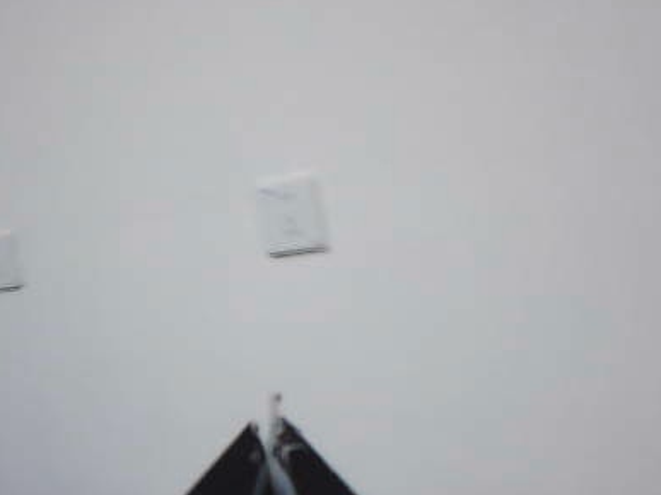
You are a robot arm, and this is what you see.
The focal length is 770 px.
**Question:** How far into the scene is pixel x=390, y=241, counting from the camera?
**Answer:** 90.5 cm

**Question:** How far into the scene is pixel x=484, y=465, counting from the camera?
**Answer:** 88.6 cm

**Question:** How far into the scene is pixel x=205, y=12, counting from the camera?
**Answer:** 95.7 cm

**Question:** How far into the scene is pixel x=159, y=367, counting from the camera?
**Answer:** 105.2 cm

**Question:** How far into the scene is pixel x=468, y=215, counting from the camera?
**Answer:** 87.2 cm

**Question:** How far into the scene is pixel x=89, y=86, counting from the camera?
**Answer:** 102.2 cm

